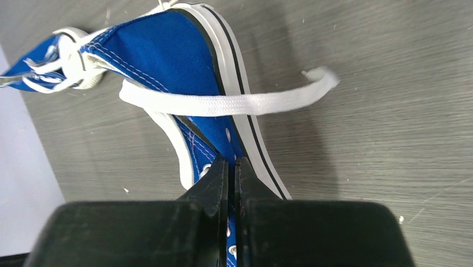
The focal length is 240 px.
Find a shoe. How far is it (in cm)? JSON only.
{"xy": [51, 69], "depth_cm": 34.2}
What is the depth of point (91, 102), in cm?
41.9
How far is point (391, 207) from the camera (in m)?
0.210
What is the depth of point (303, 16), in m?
0.203
